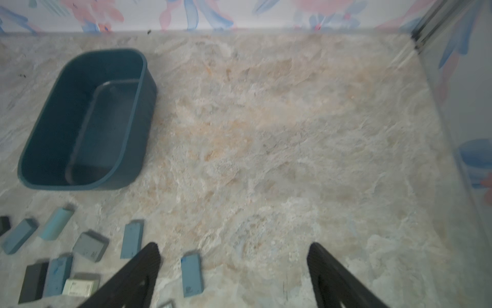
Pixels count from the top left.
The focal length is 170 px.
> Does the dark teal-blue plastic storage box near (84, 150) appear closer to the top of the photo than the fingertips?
Yes
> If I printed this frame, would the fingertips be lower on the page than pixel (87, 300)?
No
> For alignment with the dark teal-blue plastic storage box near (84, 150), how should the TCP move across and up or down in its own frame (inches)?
Left by 11.1 inches, down by 2.0 inches
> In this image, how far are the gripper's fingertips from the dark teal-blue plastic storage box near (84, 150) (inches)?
14.4 inches
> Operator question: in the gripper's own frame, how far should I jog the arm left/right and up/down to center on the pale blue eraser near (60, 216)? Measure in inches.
Left by 10.9 inches, down by 4.6 inches
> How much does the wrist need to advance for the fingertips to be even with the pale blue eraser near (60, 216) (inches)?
5.4 inches
